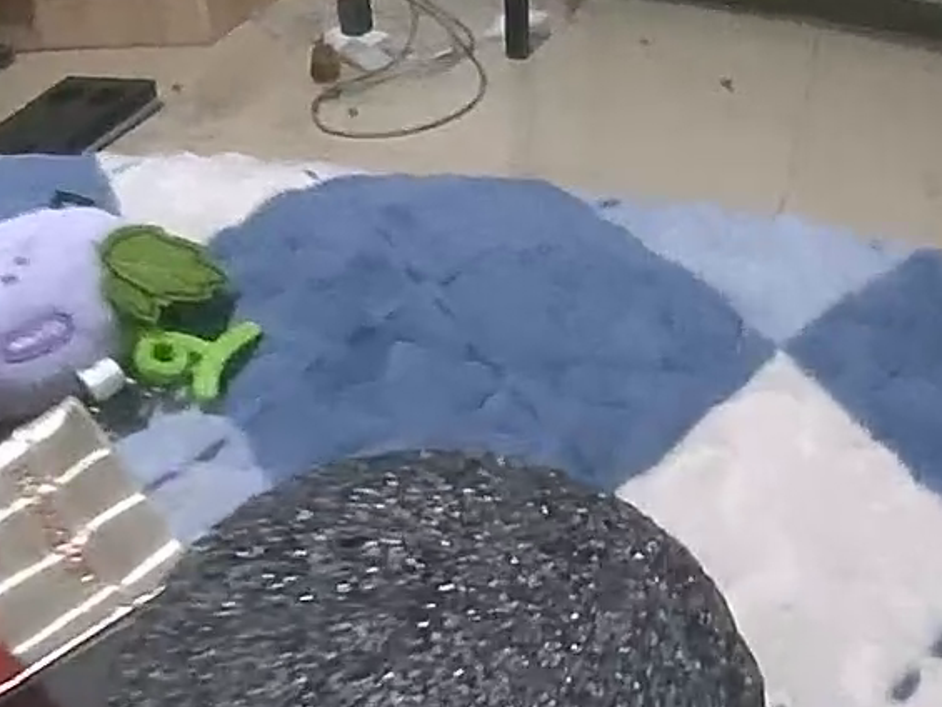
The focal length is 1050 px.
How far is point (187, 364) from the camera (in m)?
0.199
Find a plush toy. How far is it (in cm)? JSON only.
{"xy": [14, 320], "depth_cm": 18.8}
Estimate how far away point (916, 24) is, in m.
1.651
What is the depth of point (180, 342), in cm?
20.0
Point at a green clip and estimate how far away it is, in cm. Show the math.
Position in the image: (190, 366)
Edges: (134, 374), (238, 361)
Size in the image = √((238 − 134)² + (374 − 361)²) = 105 px
True size ≈ 2.1 cm
Depth = focal length × true size ÷ size in the image = 1050 × 2.1 ÷ 105 = 21.0 cm
